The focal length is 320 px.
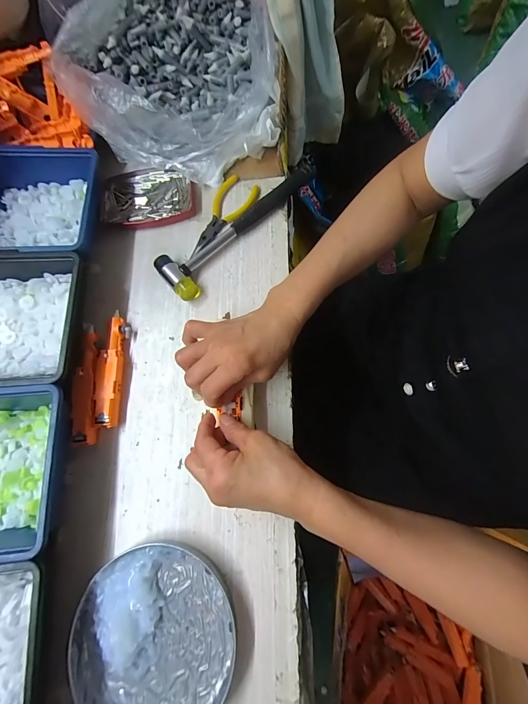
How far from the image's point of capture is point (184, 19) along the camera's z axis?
40.5 centimetres

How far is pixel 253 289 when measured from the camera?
38.3 centimetres

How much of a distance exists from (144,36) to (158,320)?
390 mm

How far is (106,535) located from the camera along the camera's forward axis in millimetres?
348

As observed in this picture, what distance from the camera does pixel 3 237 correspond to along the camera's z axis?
41.5 centimetres

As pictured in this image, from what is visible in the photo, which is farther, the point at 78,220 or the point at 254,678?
the point at 78,220

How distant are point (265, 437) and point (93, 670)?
10.53 inches

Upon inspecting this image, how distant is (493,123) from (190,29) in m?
0.432

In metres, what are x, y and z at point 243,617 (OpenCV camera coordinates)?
(-0.017, 0.236, 0.310)

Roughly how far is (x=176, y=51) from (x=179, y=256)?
0.298 metres

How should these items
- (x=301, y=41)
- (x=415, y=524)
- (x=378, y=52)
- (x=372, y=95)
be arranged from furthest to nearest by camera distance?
(x=372, y=95) > (x=378, y=52) > (x=301, y=41) > (x=415, y=524)

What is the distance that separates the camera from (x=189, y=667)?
1.013 ft

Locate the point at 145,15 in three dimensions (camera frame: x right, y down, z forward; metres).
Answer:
(-0.160, -0.460, 0.414)

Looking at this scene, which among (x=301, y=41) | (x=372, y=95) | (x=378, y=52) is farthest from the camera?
(x=372, y=95)

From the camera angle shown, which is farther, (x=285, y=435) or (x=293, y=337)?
(x=285, y=435)

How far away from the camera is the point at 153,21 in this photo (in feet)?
1.357

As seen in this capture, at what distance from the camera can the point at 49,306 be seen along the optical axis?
1.234 feet

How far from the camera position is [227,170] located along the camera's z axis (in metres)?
0.419

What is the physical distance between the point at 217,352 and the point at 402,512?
0.202m

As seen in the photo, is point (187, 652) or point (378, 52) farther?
point (378, 52)

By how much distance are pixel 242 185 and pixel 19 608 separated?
1.619ft

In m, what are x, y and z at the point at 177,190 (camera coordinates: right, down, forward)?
(-0.114, -0.217, 0.419)

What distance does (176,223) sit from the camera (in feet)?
1.351
